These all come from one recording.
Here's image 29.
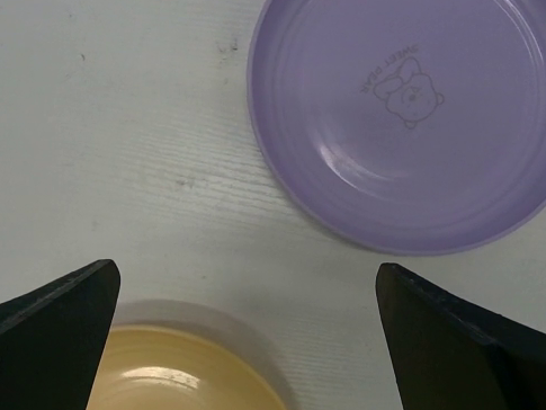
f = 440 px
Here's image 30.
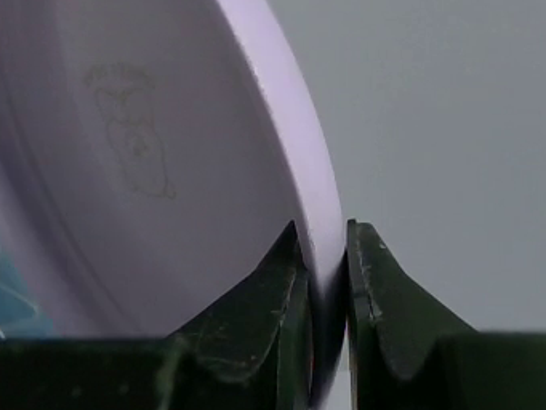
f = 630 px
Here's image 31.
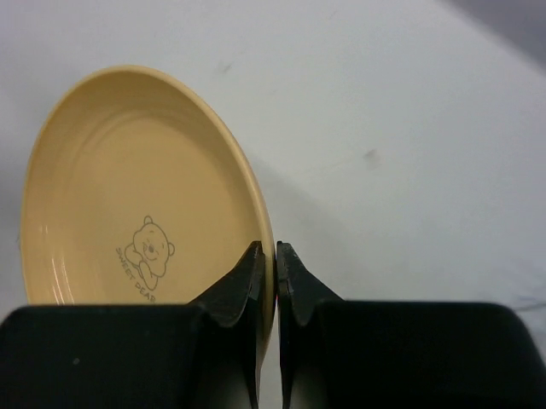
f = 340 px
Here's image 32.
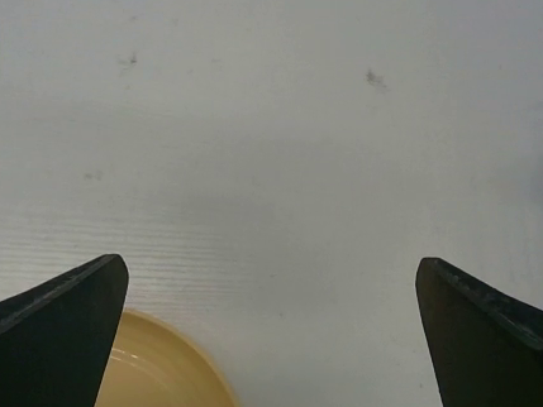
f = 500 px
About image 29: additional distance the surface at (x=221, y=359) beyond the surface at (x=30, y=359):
16.0 cm.
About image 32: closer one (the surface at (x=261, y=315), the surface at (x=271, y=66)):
The surface at (x=261, y=315).
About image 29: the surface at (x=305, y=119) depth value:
27.3 cm.
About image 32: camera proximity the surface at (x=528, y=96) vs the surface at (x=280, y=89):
The surface at (x=280, y=89).
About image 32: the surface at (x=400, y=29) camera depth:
43.2 cm.
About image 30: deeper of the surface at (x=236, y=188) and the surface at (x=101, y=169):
The surface at (x=101, y=169).
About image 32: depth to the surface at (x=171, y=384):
29.8 cm.
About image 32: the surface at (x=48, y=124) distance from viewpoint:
32.4 cm.
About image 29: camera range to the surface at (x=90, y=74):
27.4 cm.
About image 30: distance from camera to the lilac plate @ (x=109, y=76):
20.0 cm.
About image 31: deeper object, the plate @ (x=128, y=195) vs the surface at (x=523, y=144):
The surface at (x=523, y=144).
